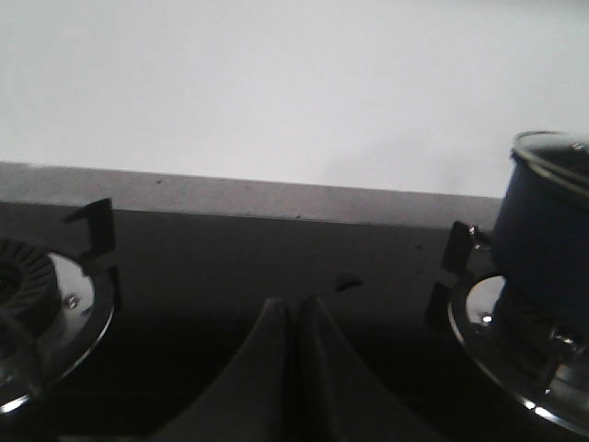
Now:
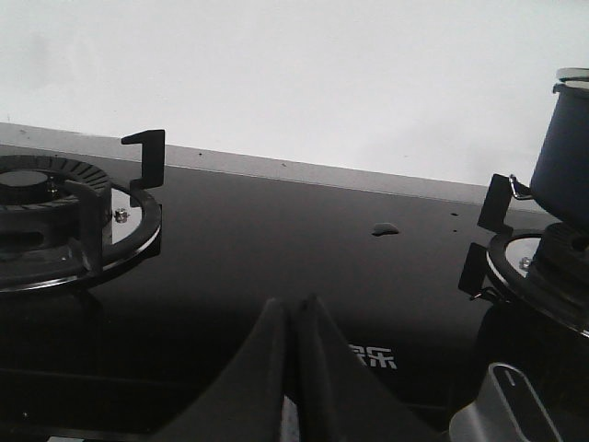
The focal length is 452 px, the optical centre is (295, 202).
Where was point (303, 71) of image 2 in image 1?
[262, 91]
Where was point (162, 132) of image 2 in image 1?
[107, 201]
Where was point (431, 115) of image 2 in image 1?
[397, 129]
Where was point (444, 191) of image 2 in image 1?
[411, 209]
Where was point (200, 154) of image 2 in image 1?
[158, 181]
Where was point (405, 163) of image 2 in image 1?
[372, 177]
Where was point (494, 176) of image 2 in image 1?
[456, 223]
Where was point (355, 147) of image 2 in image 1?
[321, 164]
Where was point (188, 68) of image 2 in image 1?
[138, 94]
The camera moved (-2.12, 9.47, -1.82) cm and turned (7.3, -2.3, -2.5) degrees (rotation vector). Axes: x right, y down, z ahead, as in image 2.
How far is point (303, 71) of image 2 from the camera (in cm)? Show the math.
Same point in image 1: (262, 91)
Lens distortion: small
Without the rotation = (262, 91) rotated by (-7.3, 2.3, 2.5) degrees = (284, 150)
Shift in y = 150 − 71 = 79 px
Pixels from centre = 150 − 202 = -52 px
Depth = (focal length × move down − pixels from centre × move ahead) ÷ shift = (452 × 9.47 − (-52) × (-1.82)) ÷ 79 = (4280.44 − 94.64) ÷ 79 = 4185.8 ÷ 79 = 53.0 cm
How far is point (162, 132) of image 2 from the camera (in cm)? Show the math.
Same point in image 1: (107, 201)
Lens distortion: small
Without the rotation = (107, 201) rotated by (-7.3, 2.3, 2.5) degrees = (126, 251)
Shift in y = 251 − 132 = 119 px
Pixels from centre = 251 − 202 = 49 px
Depth = (focal length × move down − pixels from centre × move ahead) ÷ shift = (452 × 9.47 − 49 × (-1.82)) ÷ 119 = (4280.44 − (-89.18)) ÷ 119 = 4369.62 ÷ 119 = 36.7 cm
